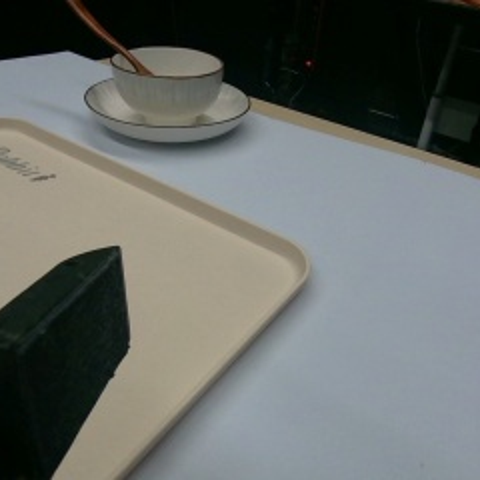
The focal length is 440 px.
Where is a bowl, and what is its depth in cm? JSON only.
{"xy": [173, 95], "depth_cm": 42.4}
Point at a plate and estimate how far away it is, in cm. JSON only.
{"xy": [229, 111], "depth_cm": 49.3}
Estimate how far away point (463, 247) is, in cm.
35.4
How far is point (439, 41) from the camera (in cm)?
168.9
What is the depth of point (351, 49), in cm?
192.5
